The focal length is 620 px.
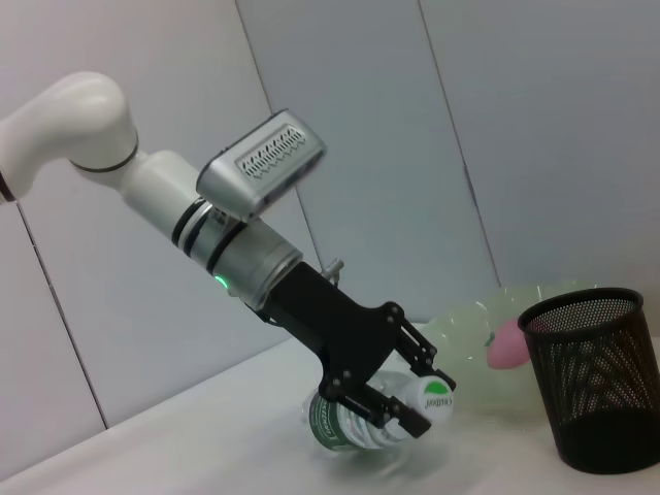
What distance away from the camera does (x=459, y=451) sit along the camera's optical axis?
1.673 feet

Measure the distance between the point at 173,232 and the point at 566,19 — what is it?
1.303ft

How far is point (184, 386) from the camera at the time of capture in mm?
945

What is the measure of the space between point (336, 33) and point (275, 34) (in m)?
0.15

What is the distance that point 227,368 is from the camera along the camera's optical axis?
0.98 meters

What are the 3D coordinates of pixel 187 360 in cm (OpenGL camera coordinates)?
(-22.7, -17.0, -95.1)

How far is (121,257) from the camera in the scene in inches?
35.84

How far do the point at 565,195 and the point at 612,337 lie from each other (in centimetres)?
26.6

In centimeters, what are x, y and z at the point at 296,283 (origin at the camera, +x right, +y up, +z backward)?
(-2.9, -2.5, -45.3)

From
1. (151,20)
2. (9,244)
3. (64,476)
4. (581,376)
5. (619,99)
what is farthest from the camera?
(151,20)

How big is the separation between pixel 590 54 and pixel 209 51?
2.037 ft

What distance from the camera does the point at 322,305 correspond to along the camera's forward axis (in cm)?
45.1

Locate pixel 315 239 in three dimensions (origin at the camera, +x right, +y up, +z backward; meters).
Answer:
(-0.037, 0.015, -1.057)

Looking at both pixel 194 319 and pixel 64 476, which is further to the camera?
pixel 194 319

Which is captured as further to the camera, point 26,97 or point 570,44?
point 26,97

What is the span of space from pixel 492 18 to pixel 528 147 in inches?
5.34

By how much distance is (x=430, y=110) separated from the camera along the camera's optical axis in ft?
2.44

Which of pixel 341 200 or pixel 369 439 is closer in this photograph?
pixel 369 439

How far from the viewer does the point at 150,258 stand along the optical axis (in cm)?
93.2

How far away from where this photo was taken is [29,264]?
2.780 ft

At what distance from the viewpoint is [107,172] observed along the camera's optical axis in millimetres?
486

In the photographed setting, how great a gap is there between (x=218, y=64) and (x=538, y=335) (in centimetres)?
75.2

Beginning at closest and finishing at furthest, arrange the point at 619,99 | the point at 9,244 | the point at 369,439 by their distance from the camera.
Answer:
the point at 369,439, the point at 619,99, the point at 9,244
